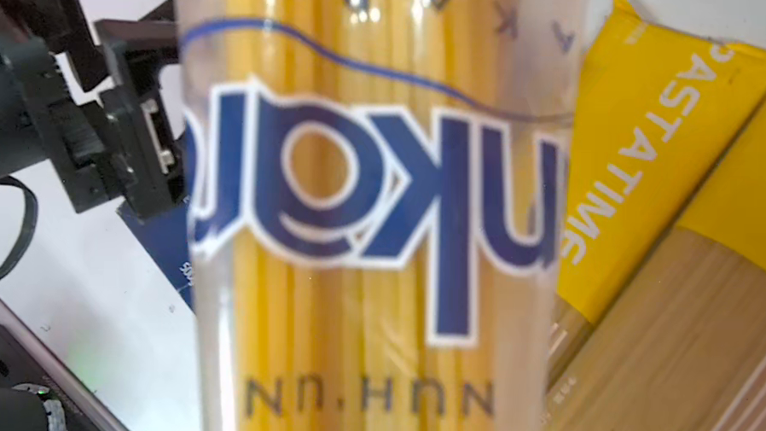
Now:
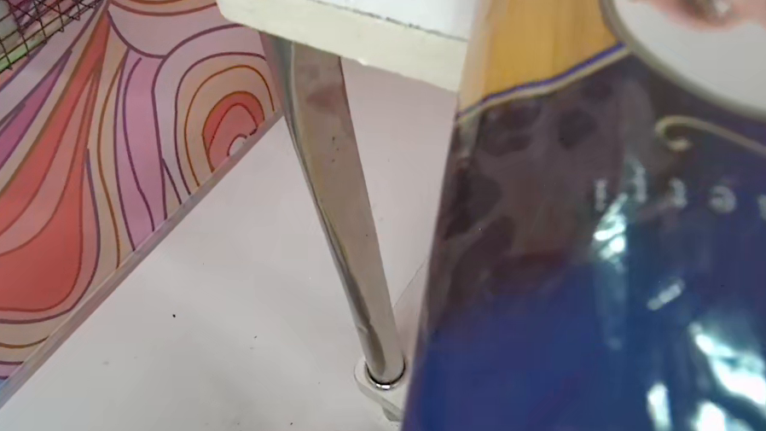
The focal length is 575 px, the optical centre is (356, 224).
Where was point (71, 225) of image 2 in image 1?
out of view
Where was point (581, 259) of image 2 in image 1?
moved
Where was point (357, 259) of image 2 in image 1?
out of view
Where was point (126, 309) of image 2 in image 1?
out of view
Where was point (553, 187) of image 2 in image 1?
moved
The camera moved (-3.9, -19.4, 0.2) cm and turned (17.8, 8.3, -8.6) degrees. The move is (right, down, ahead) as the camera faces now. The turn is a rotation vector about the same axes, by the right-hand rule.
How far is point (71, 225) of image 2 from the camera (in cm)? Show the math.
In image 1: out of view, so can't triangulate
Depth: about 58.0 cm
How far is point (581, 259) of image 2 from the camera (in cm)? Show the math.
In image 1: it moved, so can't triangulate
Depth: about 7.3 cm
